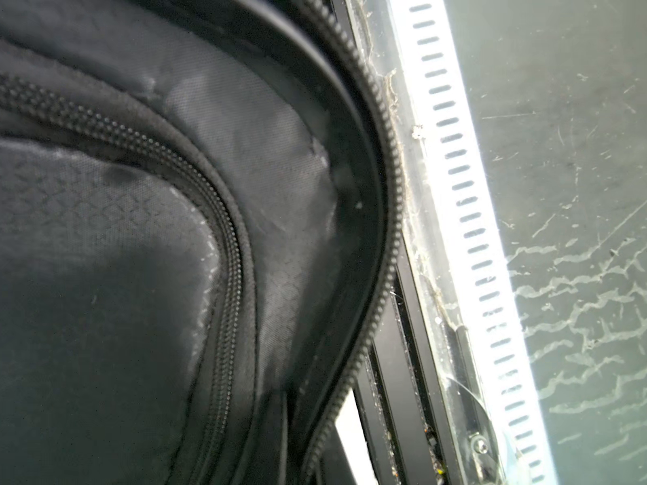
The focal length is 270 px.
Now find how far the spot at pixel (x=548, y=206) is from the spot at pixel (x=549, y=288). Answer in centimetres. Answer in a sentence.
In the real scene, the spot at pixel (x=549, y=288) and the spot at pixel (x=548, y=206) are separated by 5.5 cm, point to point.
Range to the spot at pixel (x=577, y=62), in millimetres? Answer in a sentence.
Along the camera's viewing axis, the spot at pixel (x=577, y=62) is 215 mm out.
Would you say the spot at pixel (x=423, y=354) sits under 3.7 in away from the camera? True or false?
False
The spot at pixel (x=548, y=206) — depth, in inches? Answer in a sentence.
Seen from the camera, the spot at pixel (x=548, y=206) lies at a depth of 8.3 in.
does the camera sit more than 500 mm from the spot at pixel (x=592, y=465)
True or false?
False
